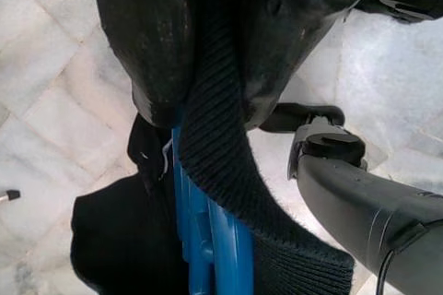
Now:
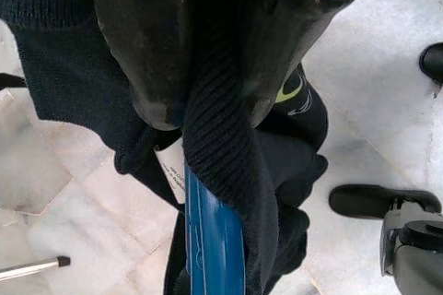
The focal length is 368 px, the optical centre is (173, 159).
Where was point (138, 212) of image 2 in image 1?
[82, 142]
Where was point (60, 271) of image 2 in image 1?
[11, 204]
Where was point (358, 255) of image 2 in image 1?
[279, 165]
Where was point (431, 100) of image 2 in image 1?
[341, 25]
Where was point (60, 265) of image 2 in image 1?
[10, 199]
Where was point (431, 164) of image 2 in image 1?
[339, 82]
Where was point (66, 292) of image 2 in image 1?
[20, 222]
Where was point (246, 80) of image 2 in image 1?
on the gripper
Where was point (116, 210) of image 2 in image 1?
[60, 142]
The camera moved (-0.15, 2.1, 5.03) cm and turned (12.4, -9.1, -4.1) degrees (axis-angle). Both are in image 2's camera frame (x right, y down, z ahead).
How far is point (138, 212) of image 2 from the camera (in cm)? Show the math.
Match in image 1: (82, 142)
Lens distortion: small
Without the rotation = (82, 142) rotated by (-12.4, 9.1, 4.1) degrees = (140, 217)
Parallax in y = 217 - 212 = 5 px, too small to triangulate
Estimated depth: about 91.7 cm
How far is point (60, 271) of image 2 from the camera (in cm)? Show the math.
Match in image 1: (11, 204)
Lens distortion: small
Without the rotation = (11, 204) rotated by (-12.4, 9.1, 4.1) degrees = (66, 274)
Parallax in x = 66 - 60 = 6 px, too small to triangulate
Estimated depth: about 101.9 cm
